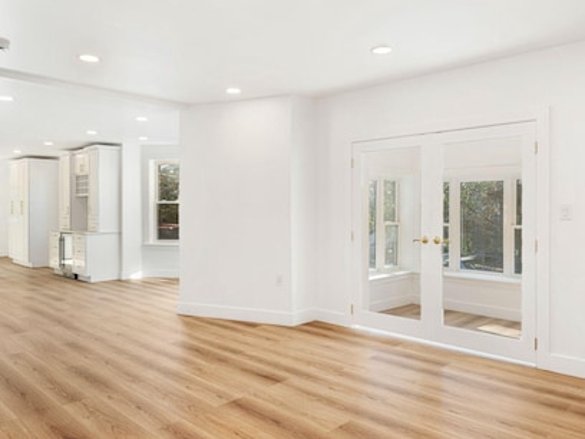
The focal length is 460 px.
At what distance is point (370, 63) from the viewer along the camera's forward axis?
405 centimetres

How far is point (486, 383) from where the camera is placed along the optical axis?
3450mm

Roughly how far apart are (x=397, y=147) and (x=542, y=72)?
1394mm

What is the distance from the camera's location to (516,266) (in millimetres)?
3919

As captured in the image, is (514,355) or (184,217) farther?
(184,217)

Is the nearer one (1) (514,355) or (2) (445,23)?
(2) (445,23)

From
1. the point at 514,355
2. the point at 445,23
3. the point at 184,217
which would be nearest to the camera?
the point at 445,23

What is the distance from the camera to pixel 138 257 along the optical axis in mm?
8791

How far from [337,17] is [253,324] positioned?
337 centimetres

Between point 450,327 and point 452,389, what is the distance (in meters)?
1.02

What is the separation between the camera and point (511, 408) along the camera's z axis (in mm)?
3041

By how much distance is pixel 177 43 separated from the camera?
11.6 ft

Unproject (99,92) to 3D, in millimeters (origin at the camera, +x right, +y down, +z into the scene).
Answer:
(-2064, -1357, 4883)

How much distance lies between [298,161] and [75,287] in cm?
481

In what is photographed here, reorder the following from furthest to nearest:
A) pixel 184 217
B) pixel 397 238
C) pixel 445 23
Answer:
pixel 184 217
pixel 397 238
pixel 445 23

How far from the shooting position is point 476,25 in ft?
10.5

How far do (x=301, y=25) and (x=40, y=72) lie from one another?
264cm

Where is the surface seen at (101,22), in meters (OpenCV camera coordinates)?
(-1.31, -1.35, 3.11)

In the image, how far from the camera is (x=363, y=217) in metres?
4.98

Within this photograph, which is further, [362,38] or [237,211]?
[237,211]

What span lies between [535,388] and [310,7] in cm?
307

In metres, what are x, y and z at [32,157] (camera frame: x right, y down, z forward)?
(-6.06, -1.45, 10.63)

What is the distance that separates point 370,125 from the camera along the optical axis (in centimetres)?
483
